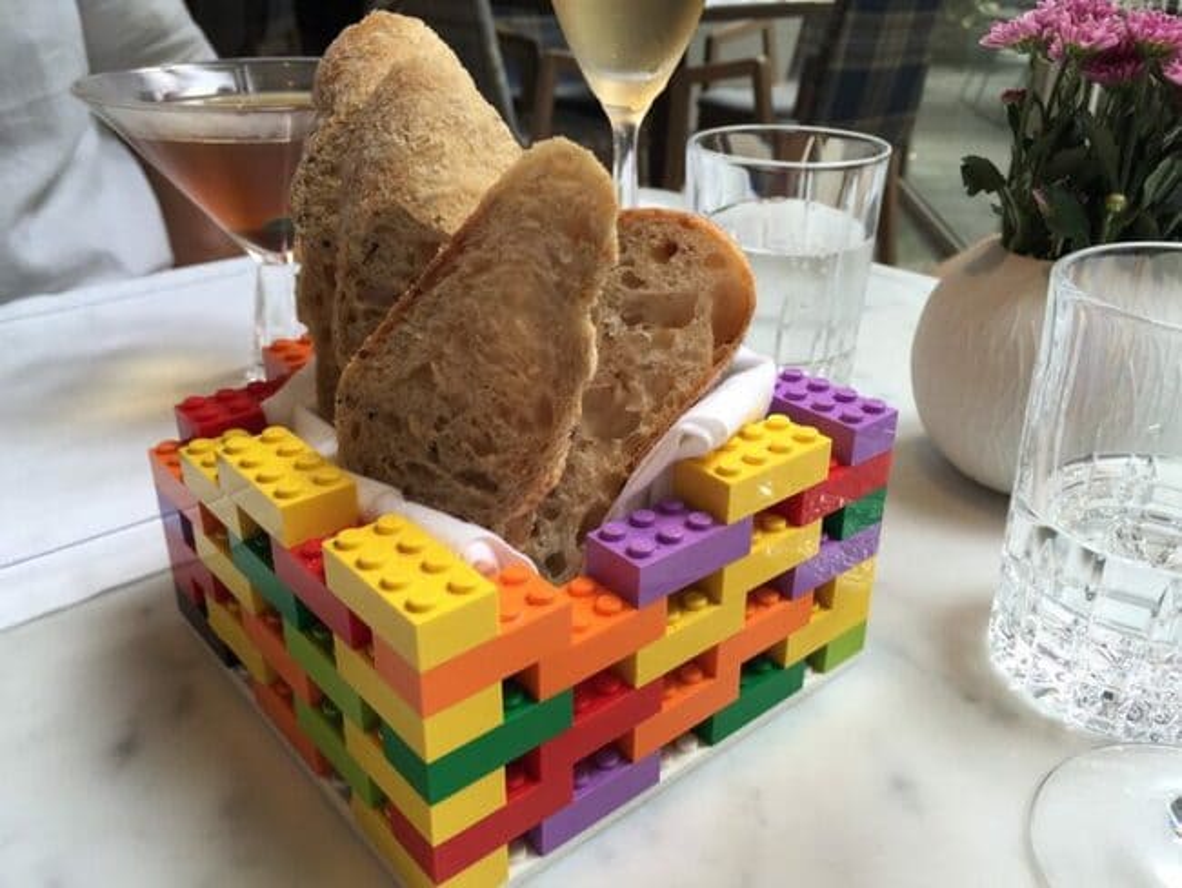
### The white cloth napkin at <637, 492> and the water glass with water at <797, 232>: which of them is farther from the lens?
The water glass with water is the farther one.

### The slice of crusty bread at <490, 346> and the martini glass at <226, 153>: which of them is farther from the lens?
The martini glass is the farther one.

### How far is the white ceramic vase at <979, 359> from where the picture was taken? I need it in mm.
Depth: 589 millimetres.

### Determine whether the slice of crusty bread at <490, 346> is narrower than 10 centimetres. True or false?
True.

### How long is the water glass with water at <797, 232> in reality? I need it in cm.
About 10.4 centimetres, I think.

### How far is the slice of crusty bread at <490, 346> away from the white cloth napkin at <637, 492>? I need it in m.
Approximately 0.060 metres.

